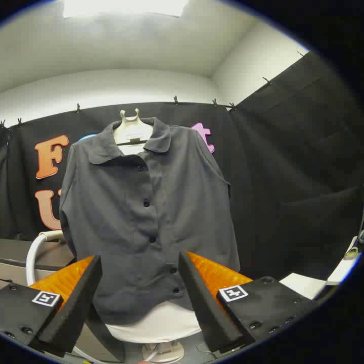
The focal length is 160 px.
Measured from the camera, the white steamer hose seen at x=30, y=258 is 25.4 centimeters away.
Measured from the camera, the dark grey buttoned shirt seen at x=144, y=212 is 37.7 centimeters away.
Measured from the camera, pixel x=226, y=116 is 125.5 centimeters away.
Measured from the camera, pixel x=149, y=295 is 32.1 centimeters away.
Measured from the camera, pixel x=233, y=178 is 115.7 centimeters away.
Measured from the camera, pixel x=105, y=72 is 127.6 centimeters away.
